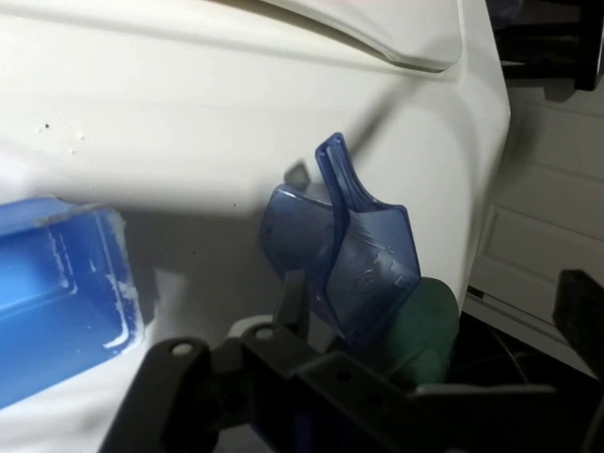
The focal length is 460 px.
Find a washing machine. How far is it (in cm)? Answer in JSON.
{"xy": [162, 125], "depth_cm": 21.3}
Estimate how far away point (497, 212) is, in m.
1.688
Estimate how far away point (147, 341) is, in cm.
24.1
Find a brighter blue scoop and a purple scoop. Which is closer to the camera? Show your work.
Brighter blue scoop: at (36, 301), depth: about 18.7 cm
Purple scoop: at (373, 265), depth: about 24.1 cm
Comparison: 18.7 < 24.1
Closer: brighter blue scoop
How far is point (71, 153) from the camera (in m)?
0.189
